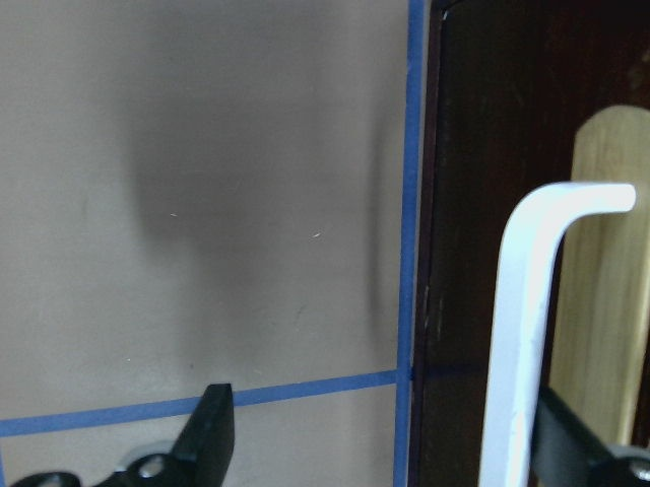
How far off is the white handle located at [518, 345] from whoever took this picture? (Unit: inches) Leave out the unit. 5.3
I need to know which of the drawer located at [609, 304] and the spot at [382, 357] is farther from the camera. spot at [382, 357]
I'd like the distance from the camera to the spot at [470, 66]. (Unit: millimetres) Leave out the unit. 243
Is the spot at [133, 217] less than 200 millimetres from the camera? No.
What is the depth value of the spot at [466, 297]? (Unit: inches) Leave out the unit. 10.4
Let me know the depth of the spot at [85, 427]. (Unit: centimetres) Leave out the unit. 26.8
